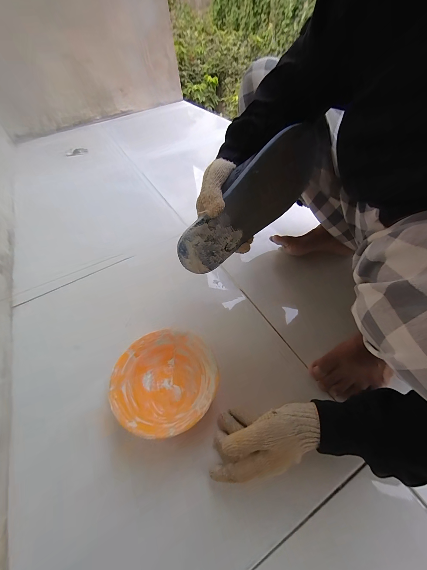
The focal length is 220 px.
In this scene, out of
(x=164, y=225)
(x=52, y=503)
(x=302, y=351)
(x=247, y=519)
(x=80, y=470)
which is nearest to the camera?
(x=247, y=519)

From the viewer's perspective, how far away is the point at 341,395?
0.358 meters

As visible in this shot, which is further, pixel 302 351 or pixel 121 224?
pixel 121 224

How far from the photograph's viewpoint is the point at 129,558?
0.963 ft

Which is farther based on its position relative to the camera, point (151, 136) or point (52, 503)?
point (151, 136)

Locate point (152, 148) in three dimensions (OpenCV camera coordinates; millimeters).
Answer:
(-298, -665, 1052)

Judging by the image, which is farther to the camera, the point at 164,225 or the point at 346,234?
the point at 164,225

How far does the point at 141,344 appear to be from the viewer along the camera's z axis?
387 millimetres

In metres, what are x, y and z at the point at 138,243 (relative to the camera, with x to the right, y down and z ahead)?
(-0.226, -0.126, 0.656)

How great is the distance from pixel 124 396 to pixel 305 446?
260mm

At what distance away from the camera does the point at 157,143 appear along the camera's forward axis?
3.536ft

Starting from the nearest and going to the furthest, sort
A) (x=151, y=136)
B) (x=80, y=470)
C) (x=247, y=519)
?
(x=247, y=519) → (x=80, y=470) → (x=151, y=136)

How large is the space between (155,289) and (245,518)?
1.615 ft

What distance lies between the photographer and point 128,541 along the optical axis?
12.08 inches

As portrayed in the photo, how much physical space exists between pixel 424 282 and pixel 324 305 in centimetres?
59.3

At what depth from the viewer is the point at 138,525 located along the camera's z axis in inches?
12.58

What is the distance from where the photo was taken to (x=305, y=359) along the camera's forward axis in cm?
60.9

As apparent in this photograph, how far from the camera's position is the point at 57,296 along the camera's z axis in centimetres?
56.4

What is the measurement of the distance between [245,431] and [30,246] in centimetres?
77.0

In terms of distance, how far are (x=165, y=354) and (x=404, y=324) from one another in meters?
0.365

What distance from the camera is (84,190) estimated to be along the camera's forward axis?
0.898 meters

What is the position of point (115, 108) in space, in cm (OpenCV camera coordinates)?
(-63.6, -114.8, 140.6)

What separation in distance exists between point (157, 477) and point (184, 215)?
2.166 ft
